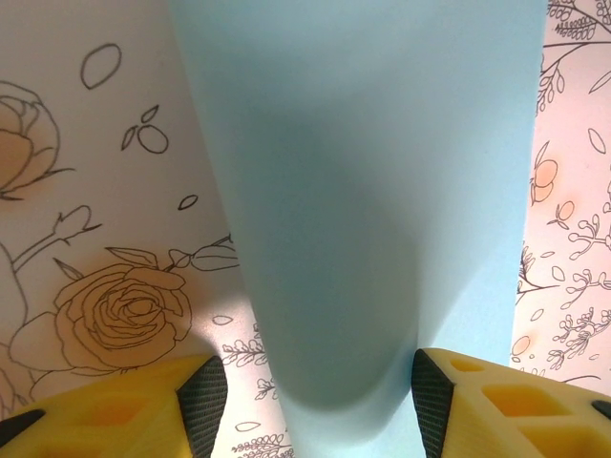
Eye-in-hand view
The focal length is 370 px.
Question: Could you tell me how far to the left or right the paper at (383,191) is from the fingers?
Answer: Right by 1.6 cm.

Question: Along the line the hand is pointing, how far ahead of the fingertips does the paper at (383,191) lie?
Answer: 1.3 cm.

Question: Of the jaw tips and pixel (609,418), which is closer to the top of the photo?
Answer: The jaw tips.

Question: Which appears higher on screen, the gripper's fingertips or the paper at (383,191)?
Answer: The paper at (383,191).

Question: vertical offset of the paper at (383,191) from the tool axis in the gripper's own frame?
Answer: Up by 4.2 cm.

